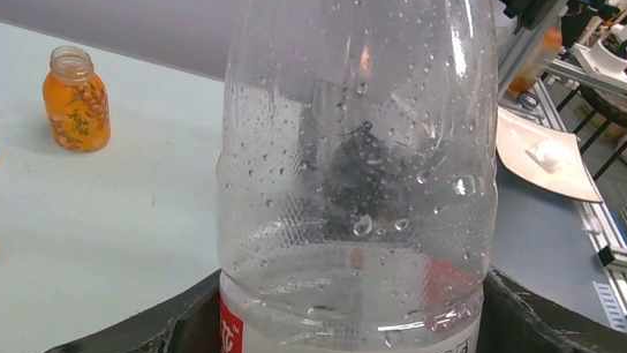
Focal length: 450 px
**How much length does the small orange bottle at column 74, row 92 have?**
around 4.7in

